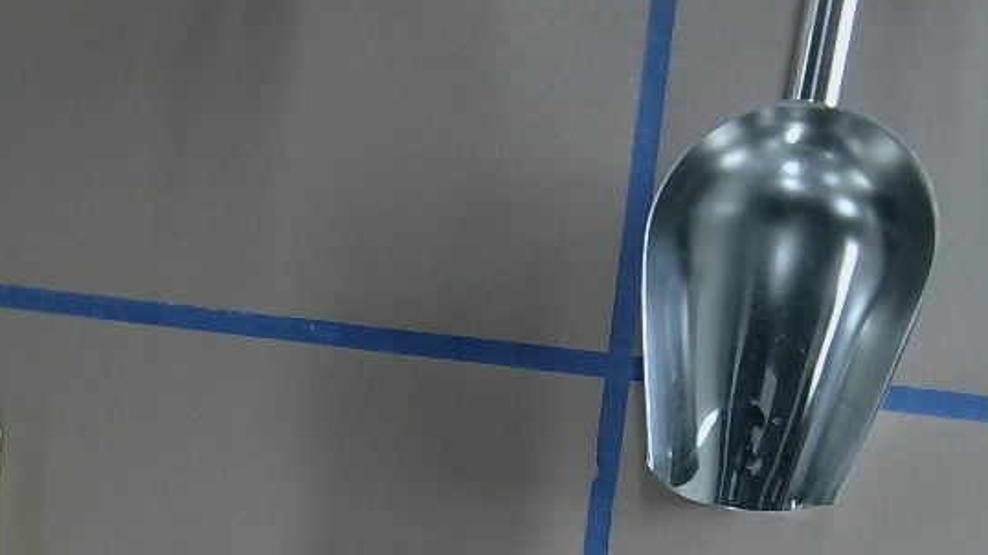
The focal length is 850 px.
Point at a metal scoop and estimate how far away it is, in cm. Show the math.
Position in the image: (790, 236)
Edge pixels: (660, 192), (931, 253)
Size in the image = sqrt((931 - 660)**2 + (253 - 192)**2) = 278 px
Real size ~ 9.3 cm
Depth = focal length * real size / size in the image = 850 * 9.3 / 278 = 28.4 cm
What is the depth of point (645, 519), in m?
0.336
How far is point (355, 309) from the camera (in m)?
0.350
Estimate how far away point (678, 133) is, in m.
0.336
